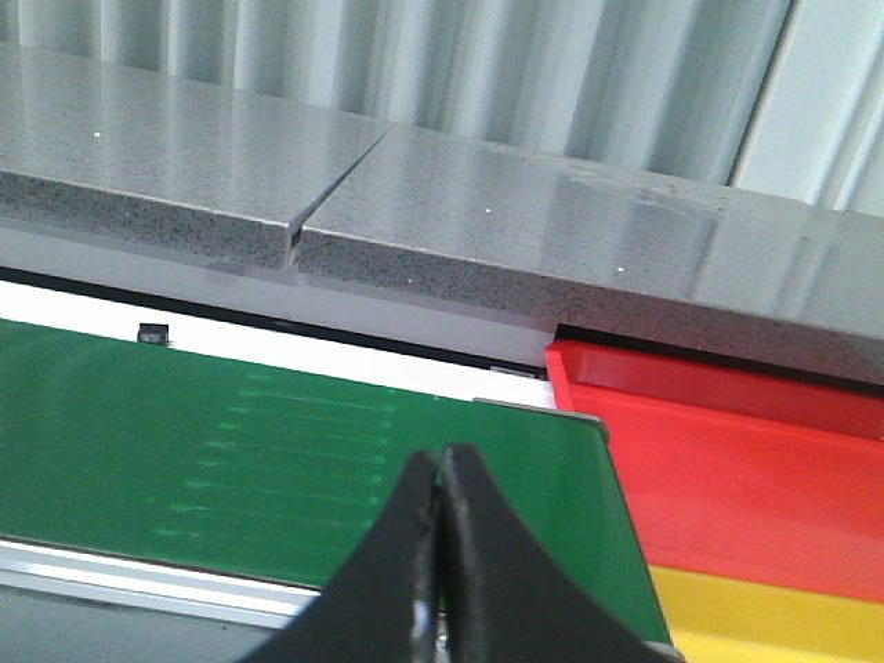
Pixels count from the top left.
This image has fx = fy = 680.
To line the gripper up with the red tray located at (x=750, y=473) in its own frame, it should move 21.9 centimetres to the right and 20.8 centimetres down.
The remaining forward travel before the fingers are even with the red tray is 32.6 centimetres.
